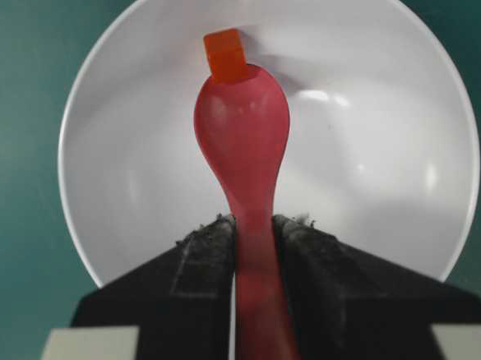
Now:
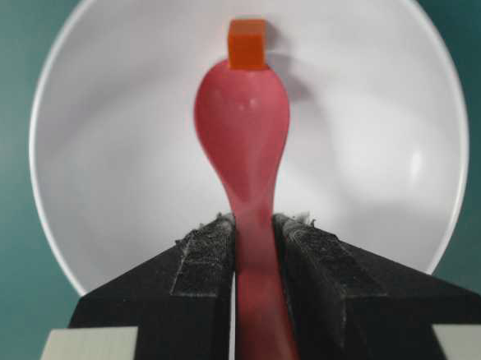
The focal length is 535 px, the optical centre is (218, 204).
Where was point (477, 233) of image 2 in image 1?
out of view
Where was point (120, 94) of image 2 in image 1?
[144, 108]
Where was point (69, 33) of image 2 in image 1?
[99, 51]
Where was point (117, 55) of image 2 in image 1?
[142, 70]
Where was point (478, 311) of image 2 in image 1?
on the gripper
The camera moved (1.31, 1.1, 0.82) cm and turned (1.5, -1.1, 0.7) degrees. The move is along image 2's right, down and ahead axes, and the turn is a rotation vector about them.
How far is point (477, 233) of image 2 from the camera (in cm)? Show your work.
Match in image 1: out of view, so can't triangulate
Estimated depth: about 24.3 cm
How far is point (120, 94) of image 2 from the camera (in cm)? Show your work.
Match in image 1: (144, 108)
Lens distortion: small
With the camera's turn undone = (144, 108) rotated by (-1.5, 1.1, -0.7) degrees = (154, 123)
Parallax in x = 154 - 120 = 34 px
Pixels from centre = 154 - 218 = -64 px
Depth = (focal length * move right - pixels from centre * move ahead) / parallax = (535 * 1.31 - (-64) * 0.82) / 34 = (700.85 - (-52.48)) / 34 = 753.33 / 34 = 22.2 cm
